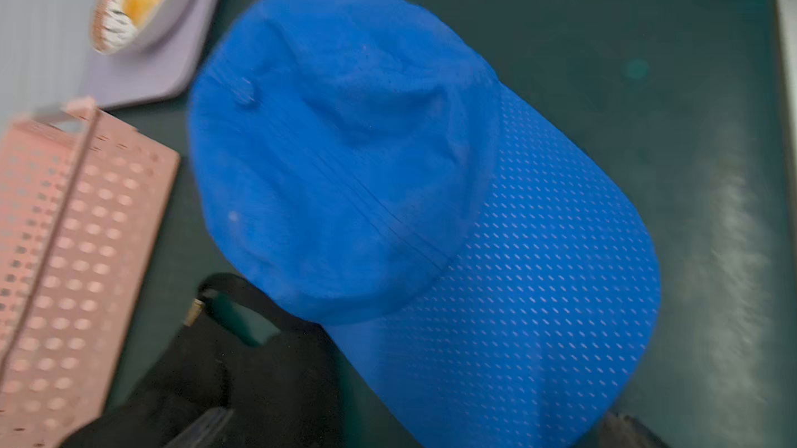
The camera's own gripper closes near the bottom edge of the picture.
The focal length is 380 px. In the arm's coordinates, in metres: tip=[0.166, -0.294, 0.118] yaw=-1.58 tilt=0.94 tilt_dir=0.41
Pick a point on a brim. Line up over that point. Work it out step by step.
Brim: at (500, 363)
Going straight down, the gripper lands at: (513, 406)
Offset right in the picture ≈ -0.003 m
Offset up in the picture ≈ 0.017 m
Picture right, in the arm's axes = (cos(yaw), sin(yaw)) = (cos(-1.58), sin(-1.58)) = (-0.009, -1.000)
Picture up, in the arm's axes = (-sin(yaw), cos(yaw)) = (1.000, -0.009)
Move = offset right · picture right + offset up · picture up = -0.003 · (-0.009, -1.000) + 0.017 · (1.000, -0.009) = (0.017, 0.003) m
Goal = tip + move = (0.166, -0.294) + (0.017, 0.003) = (0.183, -0.291) m
Length of the move = √(0.017² + 0.003²) = 0.017 m
Lined up to begin with (within 0.02 m)? 0.017 < 0.02, so yes
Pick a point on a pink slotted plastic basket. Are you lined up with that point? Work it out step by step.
Pink slotted plastic basket: at (8, 375)
Going straight down, the gripper lands at: (513, 406)
Offset right in the picture ≈ -0.354 m
Offset up in the picture ≈ 0.012 m
Picture right, in the arm's axes = (cos(yaw), sin(yaw)) = (cos(-1.58), sin(-1.58)) = (-0.009, -1.000)
Picture up, in the arm's axes = (-sin(yaw), cos(yaw)) = (1.000, -0.009)
Move = offset right · picture right + offset up · picture up = -0.354 · (-0.009, -1.000) + 0.012 · (1.000, -0.009) = (0.015, 0.354) m
Goal = tip + move = (0.166, -0.294) + (0.015, 0.354) = (0.181, 0.060) m
Length of the move = √(0.015² + 0.354²) = 0.354 m
Lined up (within 0.02 m)? 0.354 ≥ 0.02, so no
